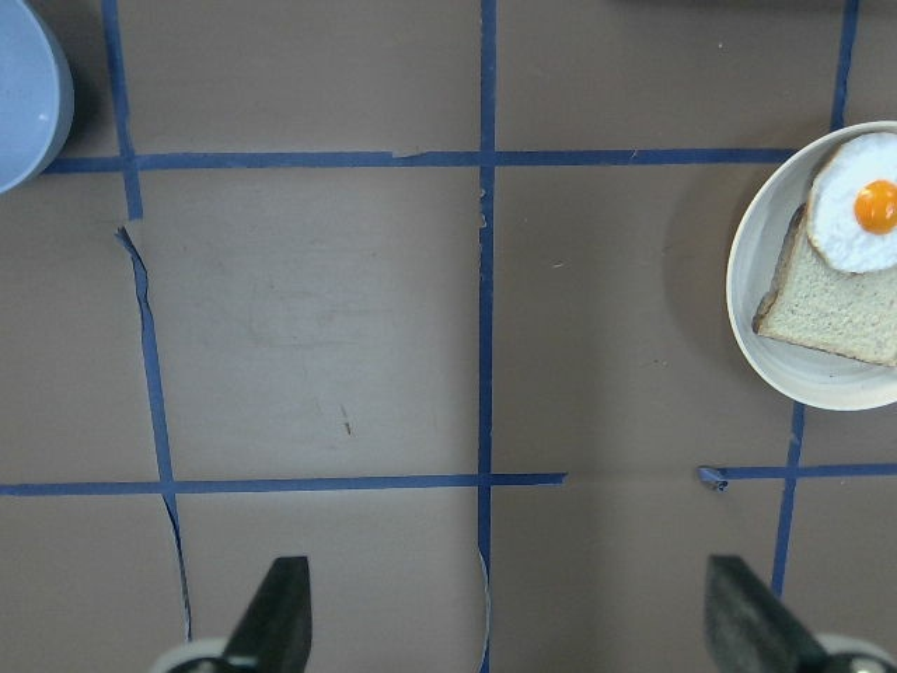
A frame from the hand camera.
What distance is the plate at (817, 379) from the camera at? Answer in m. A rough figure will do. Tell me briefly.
It's 0.48 meters away.
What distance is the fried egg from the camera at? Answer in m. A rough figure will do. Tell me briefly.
It's 0.43 meters away.
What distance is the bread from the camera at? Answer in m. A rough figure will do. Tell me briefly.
It's 0.45 meters away.
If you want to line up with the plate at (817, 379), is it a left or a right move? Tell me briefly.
Confirmed: right.
